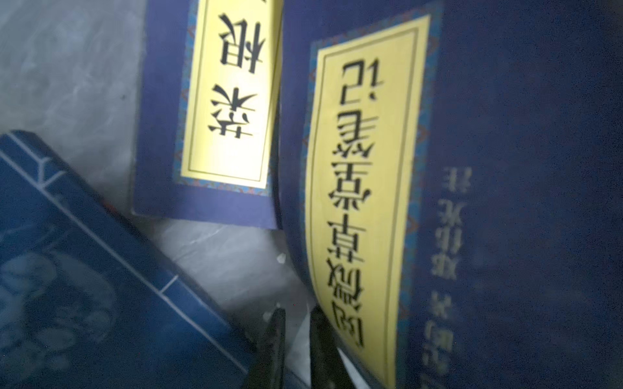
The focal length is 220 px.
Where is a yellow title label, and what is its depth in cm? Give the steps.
Position in the image: (363, 168)
Edge pixels: (344, 342), (373, 33)
Size in pixels = sqrt((373 - 344)^2 + (342 - 33)^2) = 310 px
Real size: about 7.5 cm
Depth = focal length * real size / size in pixels = 220 * 7.5 / 310 = 5.3 cm
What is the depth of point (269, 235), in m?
0.099
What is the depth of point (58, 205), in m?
0.073
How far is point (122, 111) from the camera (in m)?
0.087
